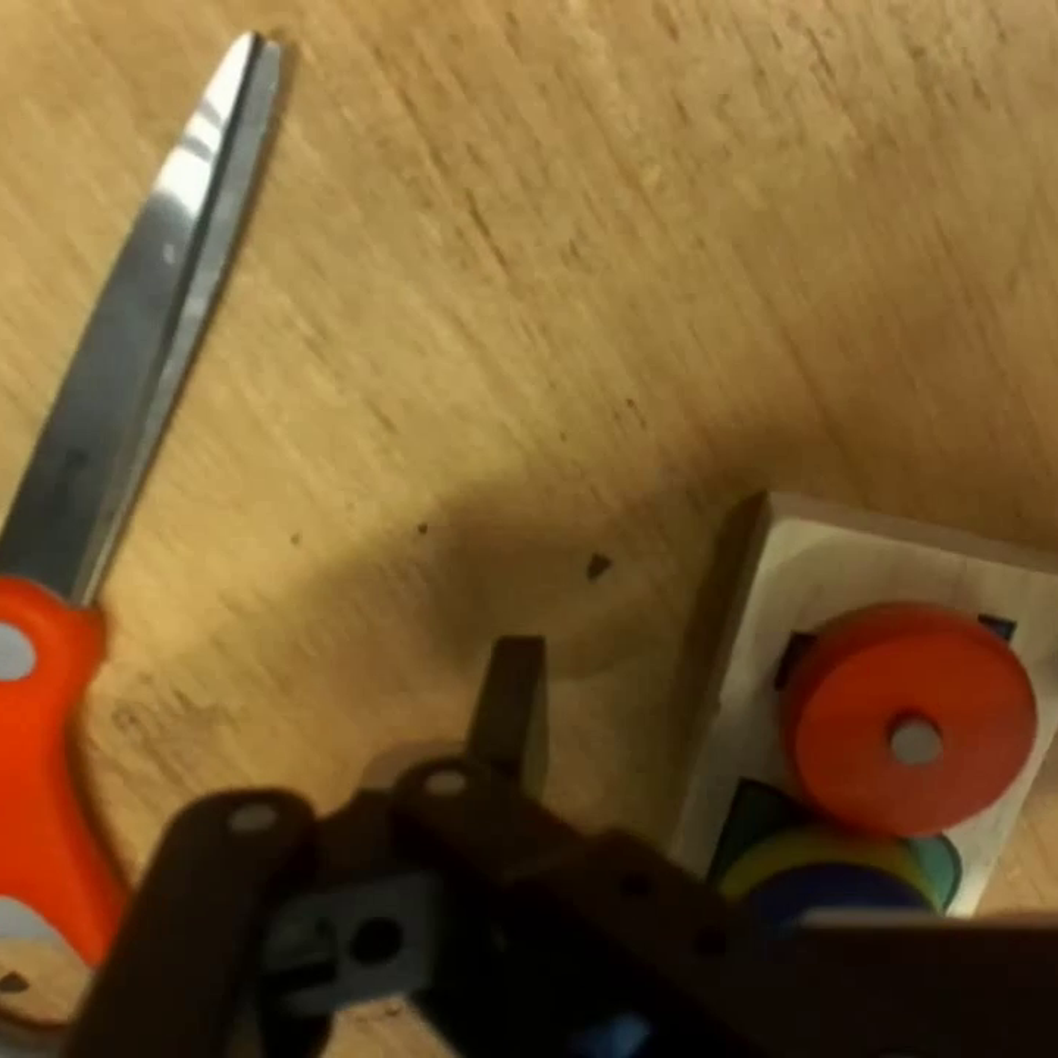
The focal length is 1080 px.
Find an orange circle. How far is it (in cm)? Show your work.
Position in the image: (902, 663)
Edge pixels: (787, 723), (1035, 714)
Size in the image = √((1035 - 787)² + (723 - 714)²) = 248 px
Actual size ≈ 3.6 cm
Distance from the camera = focal length × actual size / size in the image = 1080 × 3.6 / 248 = 15.7 cm
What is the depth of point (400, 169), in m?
0.148
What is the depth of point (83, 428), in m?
0.154
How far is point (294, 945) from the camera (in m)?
0.106
